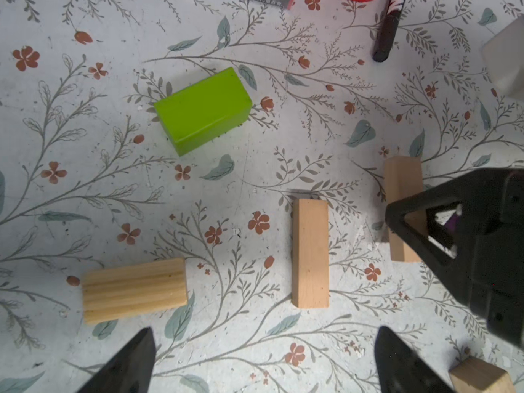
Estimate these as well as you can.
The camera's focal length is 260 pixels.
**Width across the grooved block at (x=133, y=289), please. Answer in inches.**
1.1

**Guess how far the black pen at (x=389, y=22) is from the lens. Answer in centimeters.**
24.2

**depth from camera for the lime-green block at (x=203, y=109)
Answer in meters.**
0.175

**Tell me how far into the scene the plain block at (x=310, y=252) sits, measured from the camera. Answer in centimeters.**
19.3

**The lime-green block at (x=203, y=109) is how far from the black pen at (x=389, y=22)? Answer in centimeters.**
19.8

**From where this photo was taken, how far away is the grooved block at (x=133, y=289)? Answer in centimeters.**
16.4

